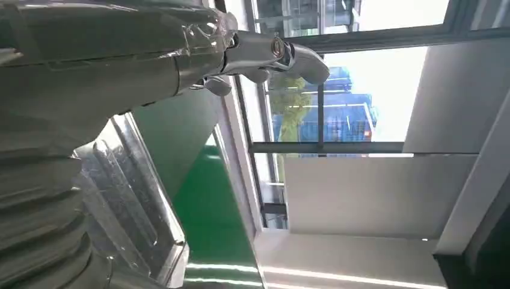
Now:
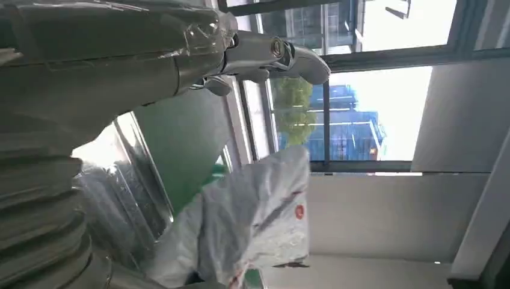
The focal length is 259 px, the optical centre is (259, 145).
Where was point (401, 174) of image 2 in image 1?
[393, 156]
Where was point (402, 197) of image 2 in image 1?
[393, 178]
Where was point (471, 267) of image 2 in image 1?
[455, 243]
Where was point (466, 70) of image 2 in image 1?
[461, 51]
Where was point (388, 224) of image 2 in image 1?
[379, 204]
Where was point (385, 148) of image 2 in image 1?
[379, 130]
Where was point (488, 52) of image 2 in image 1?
[484, 31]
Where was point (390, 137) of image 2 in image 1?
[383, 120]
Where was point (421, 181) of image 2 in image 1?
[412, 162]
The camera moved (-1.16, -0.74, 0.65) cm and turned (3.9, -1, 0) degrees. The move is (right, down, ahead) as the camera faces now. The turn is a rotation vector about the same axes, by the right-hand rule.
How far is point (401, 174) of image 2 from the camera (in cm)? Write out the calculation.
Same point in image 1: (393, 156)
Lens distortion: small
Without the rotation = (393, 156) rotated by (-3.9, 1, 0) degrees = (400, 174)
Shift in x = 400 − 401 = -1 px, too small to triangulate
Depth by eye ≈ 262.1 cm
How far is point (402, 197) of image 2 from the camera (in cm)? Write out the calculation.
Same point in image 1: (393, 178)
Lens distortion: small
Without the rotation = (393, 178) rotated by (-3.9, 1, 0) degrees = (400, 196)
Shift in x = 400 − 402 = -2 px, too small to triangulate
Depth by eye ≈ 271.3 cm
